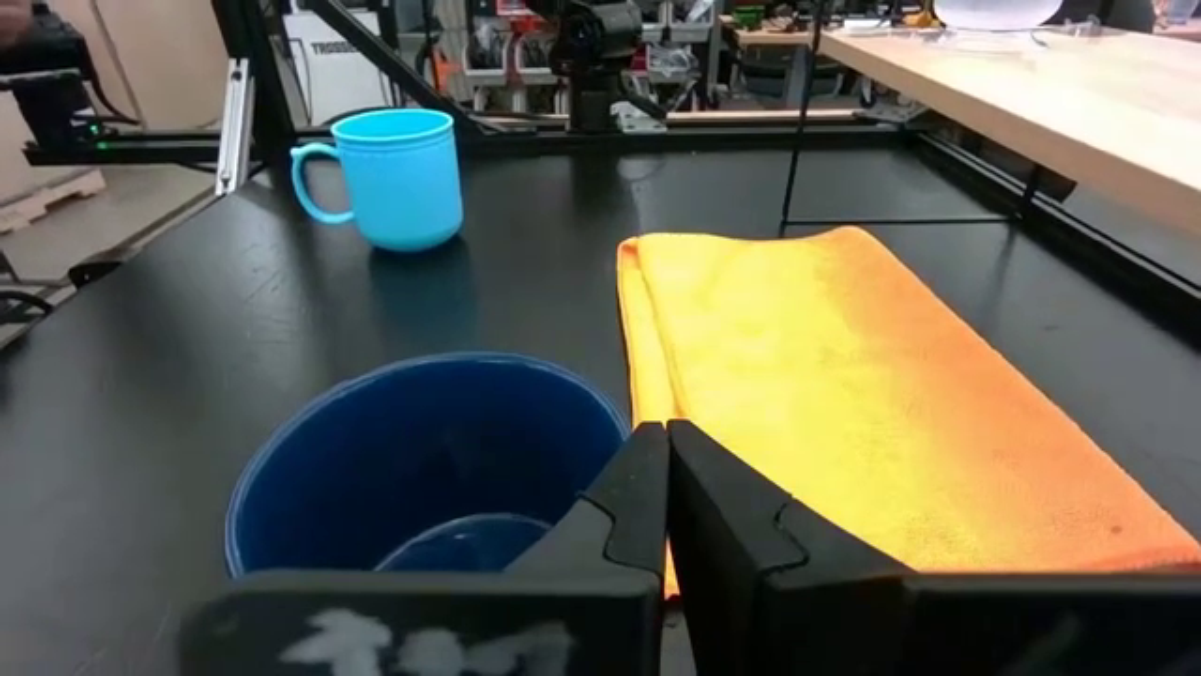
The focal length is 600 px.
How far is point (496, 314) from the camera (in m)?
0.400
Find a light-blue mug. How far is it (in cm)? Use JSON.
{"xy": [400, 177], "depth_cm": 43.6}
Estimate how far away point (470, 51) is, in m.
2.664
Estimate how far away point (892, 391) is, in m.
0.317
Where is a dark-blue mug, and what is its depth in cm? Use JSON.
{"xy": [430, 466], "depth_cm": 22.9}
